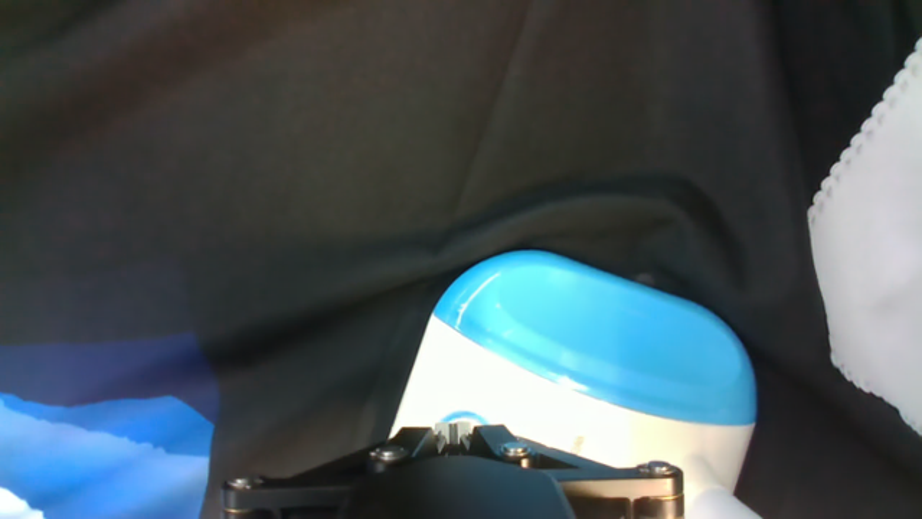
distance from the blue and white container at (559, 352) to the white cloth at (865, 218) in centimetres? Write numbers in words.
sixteen centimetres
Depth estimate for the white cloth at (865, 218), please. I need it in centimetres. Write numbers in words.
thirty centimetres
